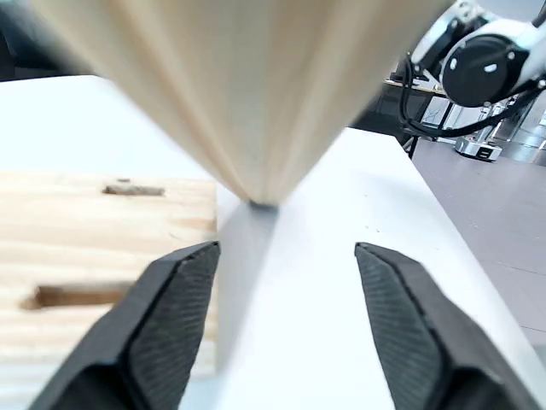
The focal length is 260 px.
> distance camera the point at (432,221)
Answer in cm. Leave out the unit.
26.8
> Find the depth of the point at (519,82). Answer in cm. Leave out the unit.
22.1
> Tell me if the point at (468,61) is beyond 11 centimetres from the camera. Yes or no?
yes
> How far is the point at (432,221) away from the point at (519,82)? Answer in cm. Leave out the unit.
13.9
